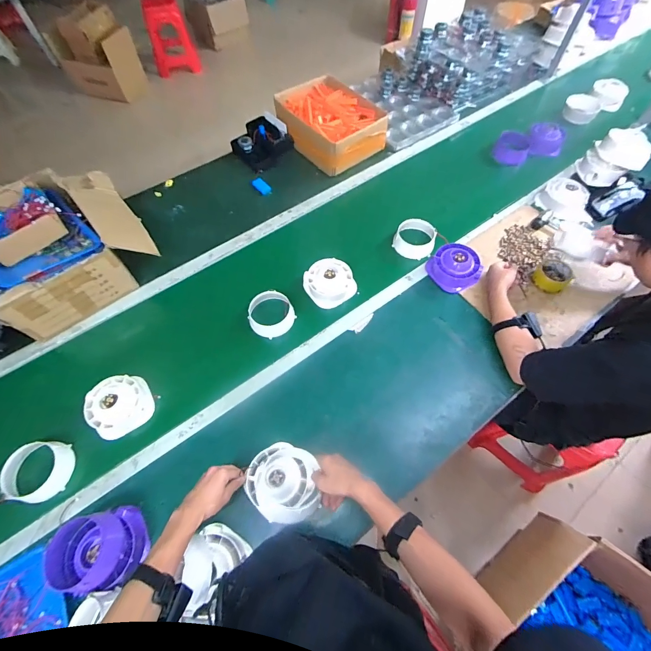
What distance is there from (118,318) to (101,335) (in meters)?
0.070

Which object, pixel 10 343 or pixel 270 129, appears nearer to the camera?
pixel 10 343

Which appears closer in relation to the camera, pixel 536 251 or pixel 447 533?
pixel 536 251

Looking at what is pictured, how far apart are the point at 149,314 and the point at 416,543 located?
939 mm

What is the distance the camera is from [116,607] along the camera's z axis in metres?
0.427

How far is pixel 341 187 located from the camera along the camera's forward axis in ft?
3.873

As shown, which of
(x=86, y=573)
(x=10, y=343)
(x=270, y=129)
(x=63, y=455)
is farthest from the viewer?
(x=270, y=129)

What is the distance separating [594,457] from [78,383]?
5.259 ft

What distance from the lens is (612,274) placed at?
3.172ft

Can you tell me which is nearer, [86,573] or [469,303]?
[86,573]

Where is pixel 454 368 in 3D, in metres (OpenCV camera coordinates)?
(0.332, 0.110, 0.858)

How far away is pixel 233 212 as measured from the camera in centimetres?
124.9

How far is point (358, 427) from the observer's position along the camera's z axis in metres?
0.847

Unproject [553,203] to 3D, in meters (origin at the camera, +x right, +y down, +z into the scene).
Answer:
(0.743, -0.399, 1.088)

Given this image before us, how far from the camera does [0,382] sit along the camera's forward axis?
2.984ft

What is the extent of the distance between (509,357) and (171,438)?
0.842 m

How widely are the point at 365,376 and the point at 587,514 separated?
1.181 meters

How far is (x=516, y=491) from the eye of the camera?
4.415 ft

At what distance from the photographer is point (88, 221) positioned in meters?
0.908

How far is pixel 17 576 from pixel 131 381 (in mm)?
410

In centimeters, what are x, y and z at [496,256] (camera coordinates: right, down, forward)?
(51.6, -20.6, 100.2)

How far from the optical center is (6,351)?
0.882 m

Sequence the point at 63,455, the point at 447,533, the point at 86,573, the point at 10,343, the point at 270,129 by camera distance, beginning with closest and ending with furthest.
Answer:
the point at 86,573, the point at 63,455, the point at 10,343, the point at 270,129, the point at 447,533
